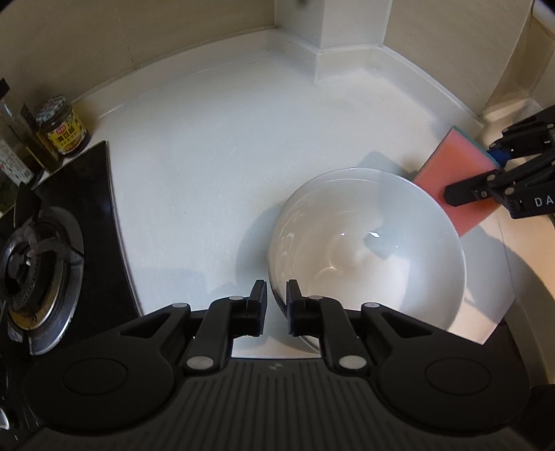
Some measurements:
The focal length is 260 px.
Q: What is the distance between the camera and the worktop at 215,146, in cm? Round it.
A: 32
Q: What depth would a depth sensor at the camera report for the bowl at 368,250, in cm? Round it.
A: 21
Q: what is distance of pixel 76,145 to the camera
Give it in cm. Round it.
A: 31
Q: How far off is pixel 258,55 from whoever took this picture, in cm? Round it.
A: 43
Q: What is the depth value of pixel 364,137, in cm? Round it.
A: 32
Q: Estimate the true distance between the worktop at 215,146 and pixel 258,55. Give it in cm. Round it.
A: 27
Q: How far is pixel 138,182 from me, looking through this camera, in cm? Round it.
A: 29
Q: Along the viewing direction, how far away is pixel 336,43, in cm? Round it.
A: 34
